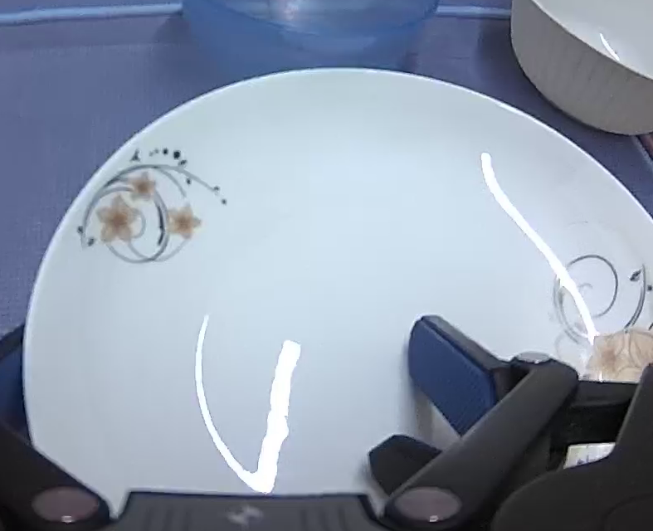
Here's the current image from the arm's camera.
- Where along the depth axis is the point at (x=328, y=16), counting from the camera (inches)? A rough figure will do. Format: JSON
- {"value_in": 10}
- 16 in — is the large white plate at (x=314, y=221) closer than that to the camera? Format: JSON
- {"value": true}
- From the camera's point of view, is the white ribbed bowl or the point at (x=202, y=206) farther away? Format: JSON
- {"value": "white ribbed bowl"}
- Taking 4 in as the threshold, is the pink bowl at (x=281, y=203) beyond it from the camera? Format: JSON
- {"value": null}
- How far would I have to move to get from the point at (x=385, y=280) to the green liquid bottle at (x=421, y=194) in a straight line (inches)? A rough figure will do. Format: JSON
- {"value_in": null}
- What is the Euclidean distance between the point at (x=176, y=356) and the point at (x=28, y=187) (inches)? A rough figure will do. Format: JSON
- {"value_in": 3}
